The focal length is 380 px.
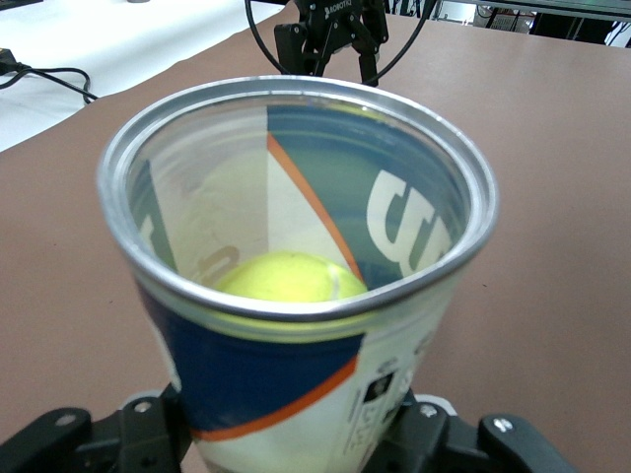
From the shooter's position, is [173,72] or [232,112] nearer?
[232,112]

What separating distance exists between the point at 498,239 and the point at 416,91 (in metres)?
0.358

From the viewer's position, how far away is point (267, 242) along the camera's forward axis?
0.538 ft

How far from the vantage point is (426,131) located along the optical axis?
12.2cm

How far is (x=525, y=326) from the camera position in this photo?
0.981 feet

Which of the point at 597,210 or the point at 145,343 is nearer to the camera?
the point at 145,343

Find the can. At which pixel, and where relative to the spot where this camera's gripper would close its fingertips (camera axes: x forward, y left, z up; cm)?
(296,197), offset (-1.2, -0.1, 7.9)

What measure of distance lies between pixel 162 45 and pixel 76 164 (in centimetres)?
42.9

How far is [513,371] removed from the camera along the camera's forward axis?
0.270m

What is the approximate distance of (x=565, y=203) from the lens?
0.419 m

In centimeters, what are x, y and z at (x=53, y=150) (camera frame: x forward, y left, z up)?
(45.6, 31.9, 10.9)

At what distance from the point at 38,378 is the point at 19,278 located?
0.346 ft

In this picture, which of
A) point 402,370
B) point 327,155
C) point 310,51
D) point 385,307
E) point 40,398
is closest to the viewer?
point 385,307

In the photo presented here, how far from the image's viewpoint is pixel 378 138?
0.437 ft

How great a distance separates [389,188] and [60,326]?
0.274m

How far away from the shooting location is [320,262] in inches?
6.47

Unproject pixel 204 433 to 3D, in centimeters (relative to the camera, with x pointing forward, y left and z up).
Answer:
(10.7, 3.2, -5.4)

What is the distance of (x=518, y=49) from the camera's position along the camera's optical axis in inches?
32.17
